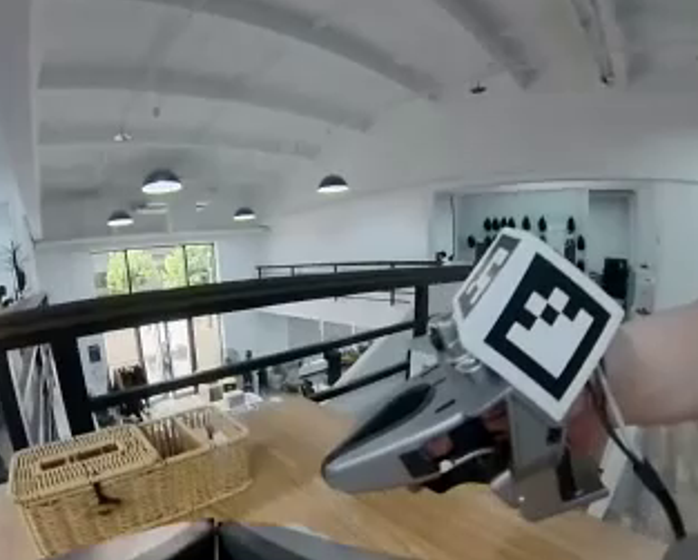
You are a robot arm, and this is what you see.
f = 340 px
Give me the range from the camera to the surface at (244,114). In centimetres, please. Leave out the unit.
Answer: 525.5
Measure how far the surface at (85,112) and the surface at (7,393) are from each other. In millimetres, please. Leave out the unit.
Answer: 5155
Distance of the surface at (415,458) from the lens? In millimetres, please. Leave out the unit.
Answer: 196
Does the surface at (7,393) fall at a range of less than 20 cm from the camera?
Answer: Nope.
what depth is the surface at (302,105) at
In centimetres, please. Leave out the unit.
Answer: 537.9
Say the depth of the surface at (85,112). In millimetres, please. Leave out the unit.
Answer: 3718
